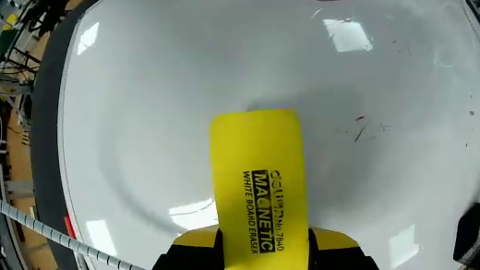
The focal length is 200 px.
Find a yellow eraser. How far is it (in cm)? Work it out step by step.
Location: (256, 145)
Opposite edges: (217, 206), (306, 200)
Span in pixels = sqrt((306 - 217)**2 + (206 - 200)**2) = 89 px
Physical span ~ 4.6 cm
Distance from the camera = focal length * physical span / span in pixels = 200 * 4.6 / 89 = 10.3 cm
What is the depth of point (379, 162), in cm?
14.9
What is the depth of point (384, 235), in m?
0.14
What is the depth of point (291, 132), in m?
0.10
